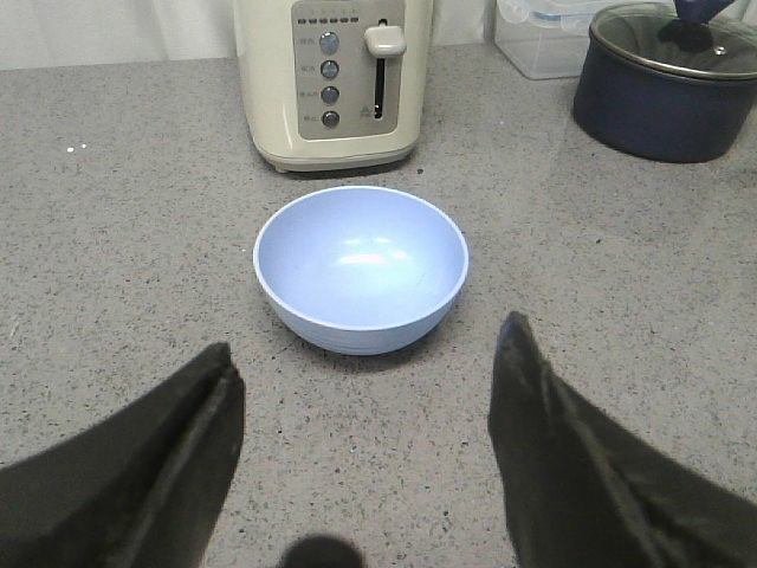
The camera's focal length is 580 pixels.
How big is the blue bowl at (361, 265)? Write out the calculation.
Real size ≈ 12.6 cm
Edge pixels: (256, 270), (466, 270)
Size in the image = 466 − 256 = 210 px
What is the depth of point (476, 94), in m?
0.640
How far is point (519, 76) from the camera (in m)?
0.677
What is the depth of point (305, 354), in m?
0.367
